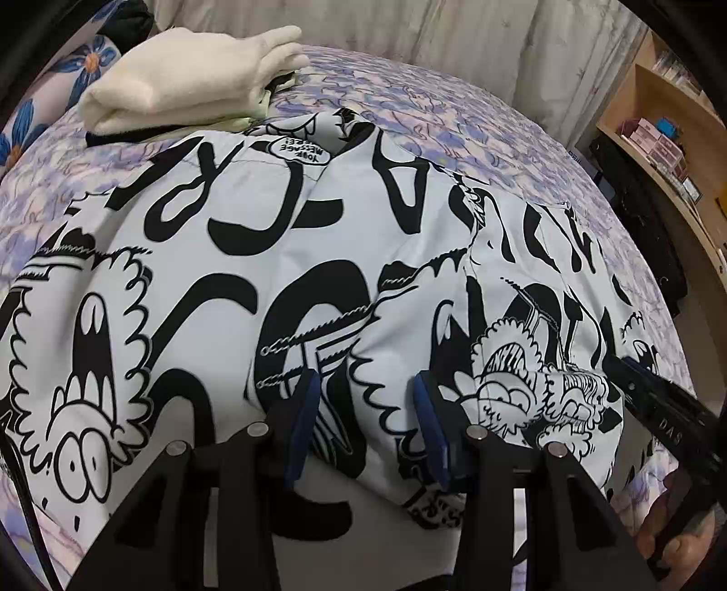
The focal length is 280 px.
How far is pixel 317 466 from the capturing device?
9.6cm

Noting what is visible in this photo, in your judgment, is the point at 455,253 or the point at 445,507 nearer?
the point at 445,507

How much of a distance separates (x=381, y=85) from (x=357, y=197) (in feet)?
1.575

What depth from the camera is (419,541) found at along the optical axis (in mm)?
83

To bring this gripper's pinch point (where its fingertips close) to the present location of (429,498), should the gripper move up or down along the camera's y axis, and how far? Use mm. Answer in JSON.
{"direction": "down", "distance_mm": 40}

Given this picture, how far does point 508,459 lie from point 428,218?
0.118 m

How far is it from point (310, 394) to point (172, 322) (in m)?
0.072

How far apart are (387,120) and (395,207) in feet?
0.922

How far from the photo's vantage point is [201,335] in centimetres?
10.8

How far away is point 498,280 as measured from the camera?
0.136m

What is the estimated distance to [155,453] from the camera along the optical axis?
0.076 metres

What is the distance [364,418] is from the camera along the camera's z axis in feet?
0.313

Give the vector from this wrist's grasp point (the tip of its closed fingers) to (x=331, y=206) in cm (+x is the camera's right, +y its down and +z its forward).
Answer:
(-1.5, -8.7, 0.6)

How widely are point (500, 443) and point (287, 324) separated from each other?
3.56 inches

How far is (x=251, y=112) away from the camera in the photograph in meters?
0.235

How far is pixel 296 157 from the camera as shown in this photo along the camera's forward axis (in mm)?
178

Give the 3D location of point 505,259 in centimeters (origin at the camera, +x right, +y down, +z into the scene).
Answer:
(8.6, -2.9, 15.0)

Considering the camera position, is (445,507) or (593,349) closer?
(445,507)

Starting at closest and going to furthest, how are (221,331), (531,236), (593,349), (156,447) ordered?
1. (156,447)
2. (221,331)
3. (593,349)
4. (531,236)

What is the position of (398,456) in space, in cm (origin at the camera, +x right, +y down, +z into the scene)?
(1.3, 5.4, 9.1)

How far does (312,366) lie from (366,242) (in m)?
0.061

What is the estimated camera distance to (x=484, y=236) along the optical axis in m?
0.152

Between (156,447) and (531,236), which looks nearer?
(156,447)

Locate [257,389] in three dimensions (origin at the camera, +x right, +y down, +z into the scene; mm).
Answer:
(-41, 32, 102)

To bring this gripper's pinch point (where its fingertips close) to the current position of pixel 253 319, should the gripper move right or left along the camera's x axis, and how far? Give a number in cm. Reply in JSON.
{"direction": "left", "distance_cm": 4.8}

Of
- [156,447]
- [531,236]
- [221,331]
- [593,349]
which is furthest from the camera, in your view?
[531,236]

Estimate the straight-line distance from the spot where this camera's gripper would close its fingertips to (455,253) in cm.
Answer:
7.7
